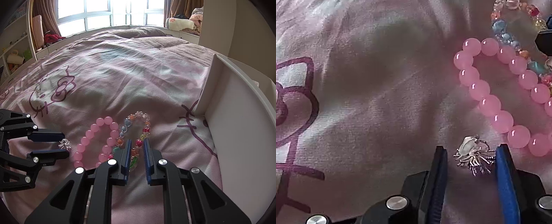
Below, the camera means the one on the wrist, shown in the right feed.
Please tell me whether the point at (298, 92) or the small silver spider-shaped brooch at (473, 157) is farther from the camera.
The point at (298, 92).
please estimate depth for the point at (387, 17)
(in cm)
17.0cm.
Less than 4cm between the lens and the point at (397, 206)?
No.
Taking the point at (464, 135) as the closer one, how much farther is the point at (437, 44) in cm?
2.9cm.
what depth is the point at (367, 21) at
(in cm)
16.9cm.
How far is the point at (387, 17) located from the small silver spider-shaped brooch at (473, 157) in cm?
10.9cm.
Where along the depth axis is the point at (491, 45), counting from the camera in cm?
16.0cm.
